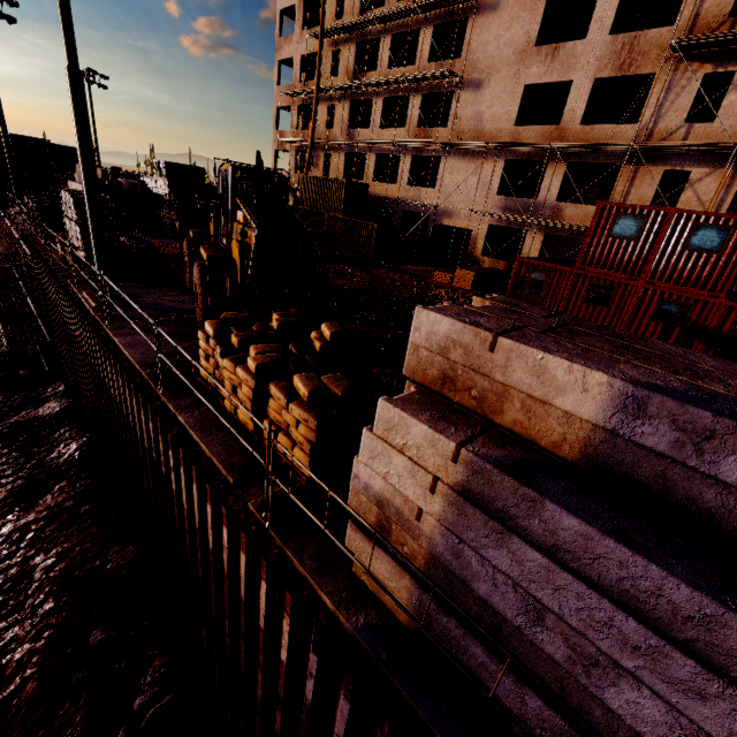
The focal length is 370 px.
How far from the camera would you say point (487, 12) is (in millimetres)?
23172

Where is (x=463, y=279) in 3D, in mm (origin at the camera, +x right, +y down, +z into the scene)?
(5418, -5090, 21016)

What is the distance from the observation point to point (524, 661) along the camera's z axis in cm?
281

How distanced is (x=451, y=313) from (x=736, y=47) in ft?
79.1

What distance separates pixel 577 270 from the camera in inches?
606

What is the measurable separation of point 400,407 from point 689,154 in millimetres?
23716

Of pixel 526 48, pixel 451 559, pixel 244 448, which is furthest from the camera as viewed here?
pixel 526 48

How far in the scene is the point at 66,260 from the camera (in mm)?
14875

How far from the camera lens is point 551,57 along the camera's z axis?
21.3 m

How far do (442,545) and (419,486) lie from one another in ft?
1.73

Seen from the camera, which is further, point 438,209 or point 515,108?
point 438,209

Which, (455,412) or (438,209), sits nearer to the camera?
(455,412)

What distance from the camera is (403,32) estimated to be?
27.7 meters

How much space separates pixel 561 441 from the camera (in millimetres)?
2904

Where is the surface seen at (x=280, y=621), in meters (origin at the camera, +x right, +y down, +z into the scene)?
(-1.10, 3.15, 4.60)

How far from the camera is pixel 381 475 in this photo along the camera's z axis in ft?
11.6

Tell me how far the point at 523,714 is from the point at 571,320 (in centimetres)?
357

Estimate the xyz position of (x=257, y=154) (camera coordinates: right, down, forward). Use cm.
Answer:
(-269, -517, 891)

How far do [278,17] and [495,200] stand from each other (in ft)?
104

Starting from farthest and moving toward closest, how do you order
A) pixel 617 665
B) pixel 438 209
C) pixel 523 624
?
pixel 438 209, pixel 523 624, pixel 617 665

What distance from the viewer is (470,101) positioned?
2502 cm

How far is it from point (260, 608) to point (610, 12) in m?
29.4

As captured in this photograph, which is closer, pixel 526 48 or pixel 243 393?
pixel 243 393
